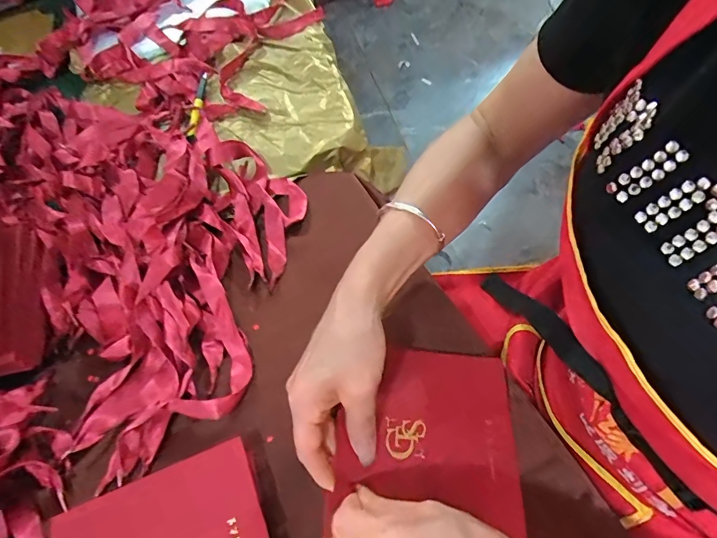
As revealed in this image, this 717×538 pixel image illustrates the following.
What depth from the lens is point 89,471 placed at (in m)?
0.353

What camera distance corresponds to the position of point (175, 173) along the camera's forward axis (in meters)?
0.446

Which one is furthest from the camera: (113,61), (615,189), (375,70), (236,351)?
(375,70)

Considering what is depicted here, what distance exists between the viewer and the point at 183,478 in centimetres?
31.2

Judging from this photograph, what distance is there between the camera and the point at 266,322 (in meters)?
0.398

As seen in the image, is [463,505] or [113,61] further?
[113,61]

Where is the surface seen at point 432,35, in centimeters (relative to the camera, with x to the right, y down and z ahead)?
(25.6, -81.1, 147.4)

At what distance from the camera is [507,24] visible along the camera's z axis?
4.756 feet

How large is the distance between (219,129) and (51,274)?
245 millimetres

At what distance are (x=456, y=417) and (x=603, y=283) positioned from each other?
0.162 m

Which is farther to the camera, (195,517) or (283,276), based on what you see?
(283,276)

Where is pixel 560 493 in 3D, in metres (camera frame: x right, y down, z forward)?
(0.153, 0.169, 0.319)

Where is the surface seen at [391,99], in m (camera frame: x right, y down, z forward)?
(0.104, -0.526, 1.316)

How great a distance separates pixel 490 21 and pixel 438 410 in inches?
61.38

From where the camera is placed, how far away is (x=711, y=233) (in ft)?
0.573

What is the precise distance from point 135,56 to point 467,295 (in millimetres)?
549

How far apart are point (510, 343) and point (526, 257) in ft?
2.041

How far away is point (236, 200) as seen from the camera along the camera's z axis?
1.502ft

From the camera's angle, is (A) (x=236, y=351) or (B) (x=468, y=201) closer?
(B) (x=468, y=201)

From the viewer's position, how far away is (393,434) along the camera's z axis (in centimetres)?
30.5

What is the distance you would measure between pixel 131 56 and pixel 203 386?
45.7 cm

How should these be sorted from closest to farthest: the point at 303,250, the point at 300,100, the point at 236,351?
the point at 236,351, the point at 303,250, the point at 300,100

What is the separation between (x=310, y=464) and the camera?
0.892 feet
